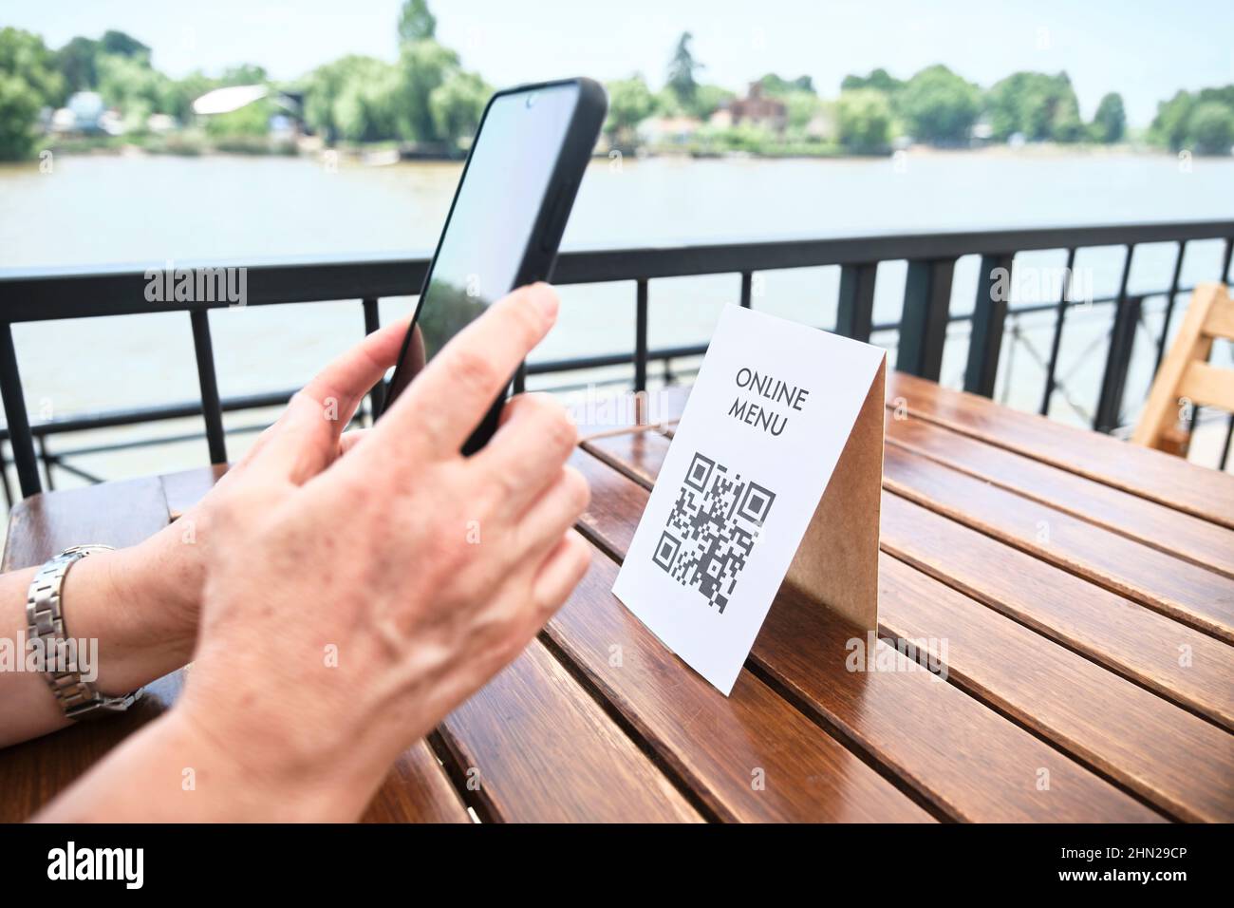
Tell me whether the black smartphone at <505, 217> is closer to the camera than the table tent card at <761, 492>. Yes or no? yes
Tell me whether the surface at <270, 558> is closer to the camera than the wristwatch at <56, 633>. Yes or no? yes
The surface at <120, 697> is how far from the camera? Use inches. 13.1 inches
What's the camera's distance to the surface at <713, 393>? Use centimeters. 42.8 centimeters
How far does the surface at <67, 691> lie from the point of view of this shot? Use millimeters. 324 millimeters
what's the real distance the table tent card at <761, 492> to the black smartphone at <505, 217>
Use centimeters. 15.8 centimeters
